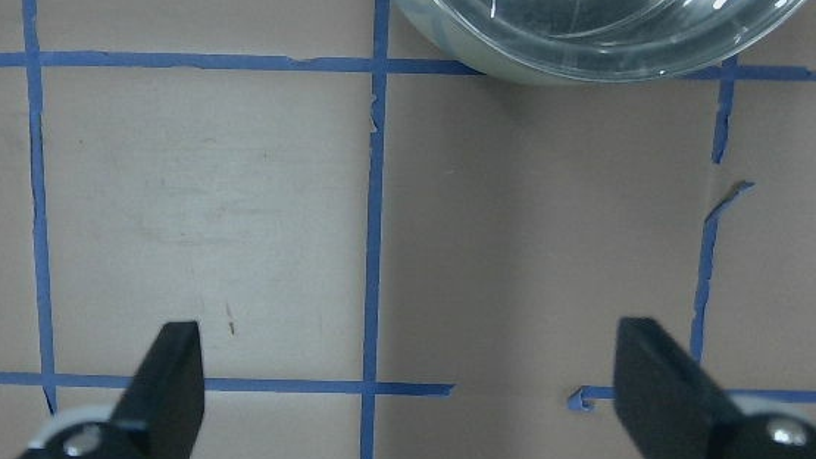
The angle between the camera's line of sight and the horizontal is 76°.
